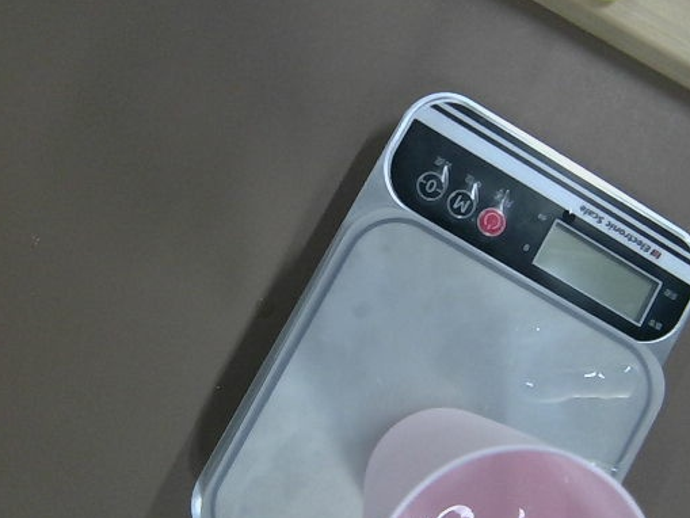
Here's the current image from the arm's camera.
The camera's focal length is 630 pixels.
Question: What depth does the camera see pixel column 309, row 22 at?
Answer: 27.1 centimetres

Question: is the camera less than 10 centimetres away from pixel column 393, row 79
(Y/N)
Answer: N

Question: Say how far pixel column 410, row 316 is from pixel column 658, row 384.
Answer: 10.4 centimetres

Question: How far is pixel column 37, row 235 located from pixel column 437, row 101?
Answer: 17.3 centimetres

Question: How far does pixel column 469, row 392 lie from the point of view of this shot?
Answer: 24.0 centimetres

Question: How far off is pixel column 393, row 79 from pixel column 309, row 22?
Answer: 4.3 centimetres

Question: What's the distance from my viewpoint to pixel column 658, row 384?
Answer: 24.7 centimetres

